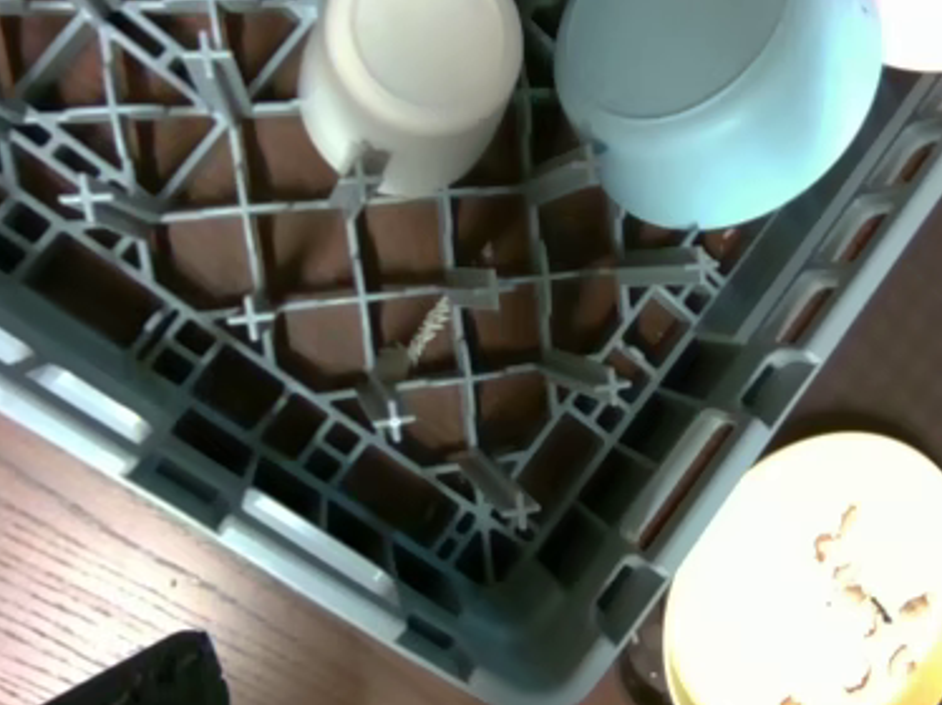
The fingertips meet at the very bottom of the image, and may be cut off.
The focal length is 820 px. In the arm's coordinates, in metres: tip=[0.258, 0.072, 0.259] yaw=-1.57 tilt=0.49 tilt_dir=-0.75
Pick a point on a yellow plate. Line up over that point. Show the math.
Yellow plate: at (766, 645)
Spot straight below the gripper: (373, 413)
Gap right in the image ≈ 0.196 m
Gap up in the image ≈ -0.130 m
Image right, in the arm's axes = (cos(yaw), sin(yaw)) = (cos(-1.57), sin(-1.57)) = (0.001, -1.000)
Image up, in the arm's axes = (-sin(yaw), cos(yaw)) = (1.000, 0.001)
Move = gap right × image right + gap up × image up = 0.196 × (0.001, -1.000) + (-0.130) × (1.000, 0.001) = (-0.130, -0.196) m
Goal = tip + move = (0.258, 0.072) + (-0.130, -0.196) = (0.128, -0.124) m
Distance to move = √((-0.130)² + (-0.196)²) = 0.235 m
Lined up before the move (within 0.02 m)? 0.235 ≥ 0.02, so no
